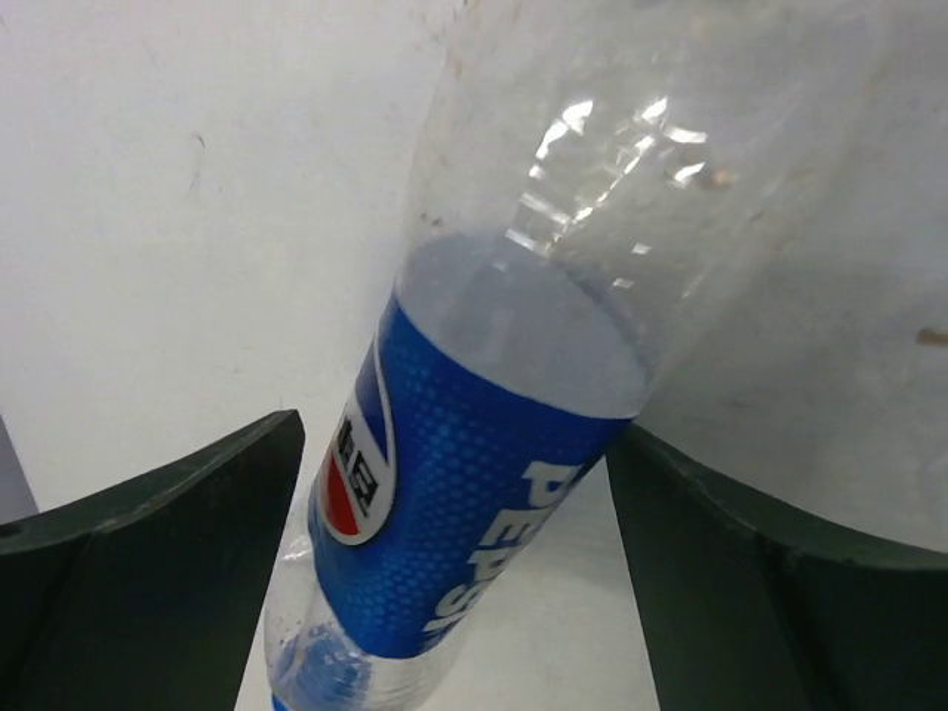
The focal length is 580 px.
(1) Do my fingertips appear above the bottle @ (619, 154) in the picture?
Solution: no
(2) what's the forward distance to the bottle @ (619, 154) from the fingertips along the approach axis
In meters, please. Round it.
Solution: 0.03 m
